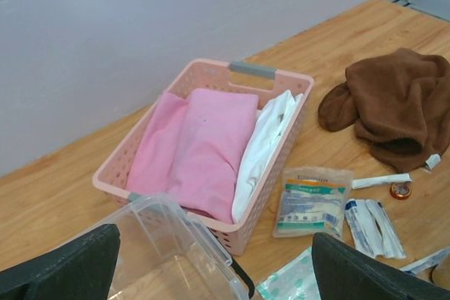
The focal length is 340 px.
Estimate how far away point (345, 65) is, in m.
0.65
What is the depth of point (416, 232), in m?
0.41
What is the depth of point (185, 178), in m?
0.41
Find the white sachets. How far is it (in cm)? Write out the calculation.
Location: (372, 226)
Edge pixels: (352, 238), (391, 223)
Apparent size = √((391 − 352)² + (238 − 223)²) = 42 px
Real size ≈ 5.4 cm
Depth = focal length × real size ÷ apparent size = 340 × 5.4 ÷ 42 = 43.7 cm
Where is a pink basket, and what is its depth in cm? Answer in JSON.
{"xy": [194, 69], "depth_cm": 56.1}
